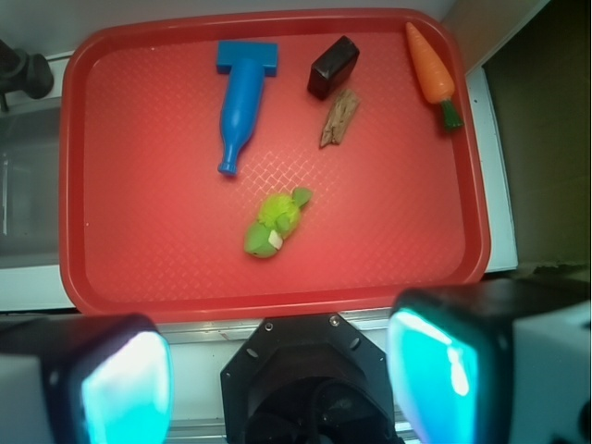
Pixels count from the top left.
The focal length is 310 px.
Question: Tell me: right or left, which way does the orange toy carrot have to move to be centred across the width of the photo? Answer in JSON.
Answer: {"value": "left"}

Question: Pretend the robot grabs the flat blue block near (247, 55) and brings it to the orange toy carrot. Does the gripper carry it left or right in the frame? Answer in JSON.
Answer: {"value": "right"}

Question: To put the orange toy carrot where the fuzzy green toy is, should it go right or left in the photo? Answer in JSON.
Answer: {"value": "left"}

